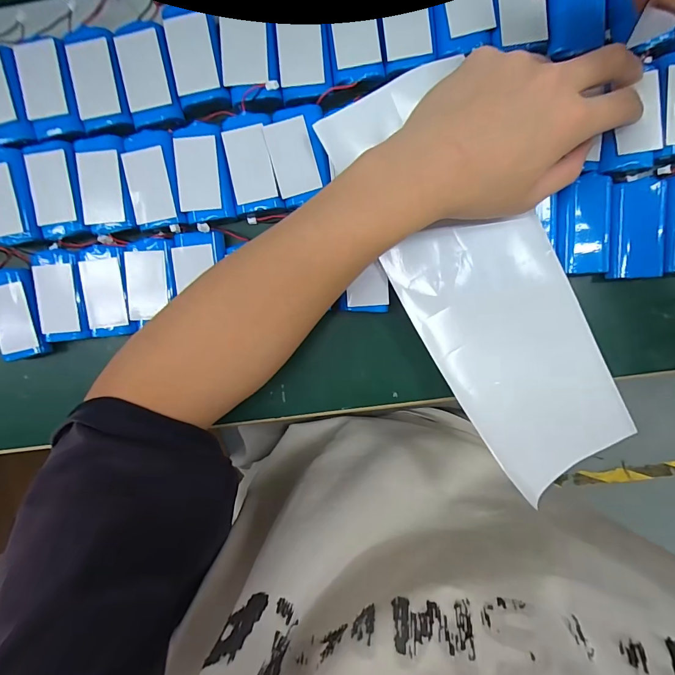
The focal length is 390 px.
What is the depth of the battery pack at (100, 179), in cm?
28.0
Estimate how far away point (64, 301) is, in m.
0.286
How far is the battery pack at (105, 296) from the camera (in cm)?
29.0
